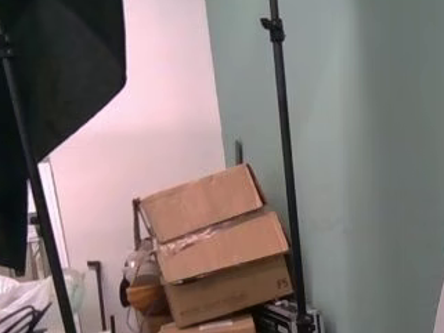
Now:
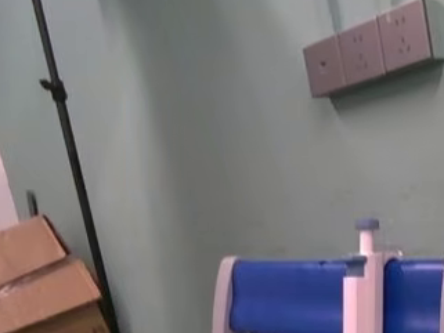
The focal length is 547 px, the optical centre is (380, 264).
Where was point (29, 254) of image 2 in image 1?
[231, 201]
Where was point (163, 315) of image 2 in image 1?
[346, 278]
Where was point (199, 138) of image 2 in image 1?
[410, 92]
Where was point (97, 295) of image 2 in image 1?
[285, 247]
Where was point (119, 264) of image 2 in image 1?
[309, 220]
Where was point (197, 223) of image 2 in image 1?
[394, 186]
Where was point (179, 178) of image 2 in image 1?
[381, 136]
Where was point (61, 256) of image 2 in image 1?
[258, 205]
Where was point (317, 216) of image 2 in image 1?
out of view
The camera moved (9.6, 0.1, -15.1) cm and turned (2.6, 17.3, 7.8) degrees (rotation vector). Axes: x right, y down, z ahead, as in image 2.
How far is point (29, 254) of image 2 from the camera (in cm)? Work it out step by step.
Same point in image 1: (231, 201)
Lens distortion: small
Without the rotation = (231, 201) rotated by (-2.6, -17.3, -7.8) degrees = (26, 255)
Disparity in x = 26 − 29 = -3 px, too small to triangulate
Depth by eye ≈ 167.8 cm
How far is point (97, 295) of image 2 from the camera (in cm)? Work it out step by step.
Same point in image 1: (285, 247)
Lens distortion: small
Without the rotation = (285, 247) rotated by (-2.6, -17.3, -7.8) degrees = (100, 298)
Disparity in x = 100 − 97 = 3 px, too small to triangulate
Depth by eye ≈ 175.8 cm
